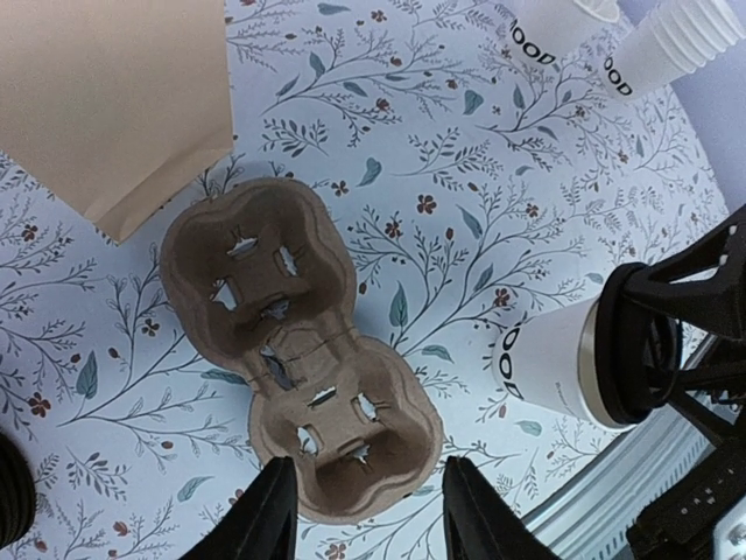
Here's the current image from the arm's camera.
Q1. From the camera's view, which side of the cardboard cup carrier, right or left, is nearer to the gripper?
A1. Right.

Q2. If the camera turned away from the brown paper bag near (105, 93) by mistake, from which edge of the view would the brown paper bag near (105, 93) leave, right or left?
A2. Left.

